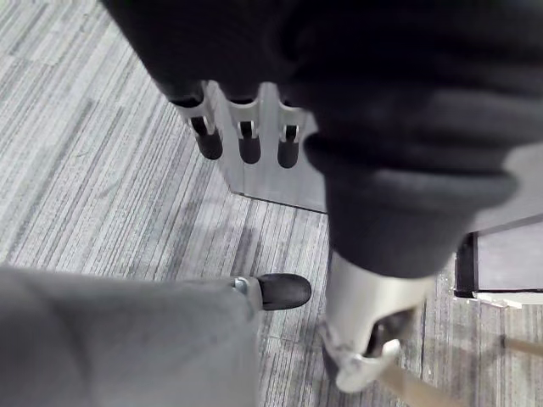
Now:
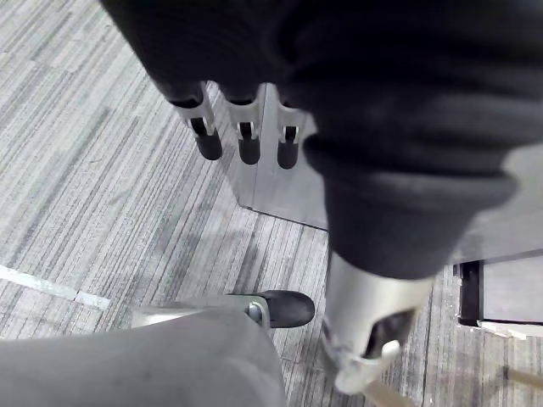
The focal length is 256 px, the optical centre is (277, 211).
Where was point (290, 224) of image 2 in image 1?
[283, 207]
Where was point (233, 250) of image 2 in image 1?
[228, 237]
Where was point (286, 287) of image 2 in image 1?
[282, 270]
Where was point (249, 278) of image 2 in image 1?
[245, 263]
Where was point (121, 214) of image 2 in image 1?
[112, 206]
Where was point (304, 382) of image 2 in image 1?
[304, 361]
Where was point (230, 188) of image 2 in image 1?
[221, 175]
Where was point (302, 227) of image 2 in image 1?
[295, 210]
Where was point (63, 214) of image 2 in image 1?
[54, 210]
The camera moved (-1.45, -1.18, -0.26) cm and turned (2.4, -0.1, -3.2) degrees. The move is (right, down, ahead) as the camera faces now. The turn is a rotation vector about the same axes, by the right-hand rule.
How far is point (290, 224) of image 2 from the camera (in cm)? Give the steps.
Same point in image 1: (283, 207)
Lens distortion: small
Corrected for the turn = (283, 207) rotated by (-2.4, 0.1, 3.2) degrees = (283, 218)
Disparity in x = 283 − 290 = -7 px, too small to triangulate
Depth by eye ≈ 56.5 cm
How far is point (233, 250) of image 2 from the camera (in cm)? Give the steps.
Same point in image 1: (228, 237)
Lens distortion: small
Corrected for the turn = (228, 237) rotated by (-2.4, 0.1, 3.2) degrees = (227, 245)
Disparity in x = 227 − 233 = -6 px, too small to triangulate
Depth by eye ≈ 53.4 cm
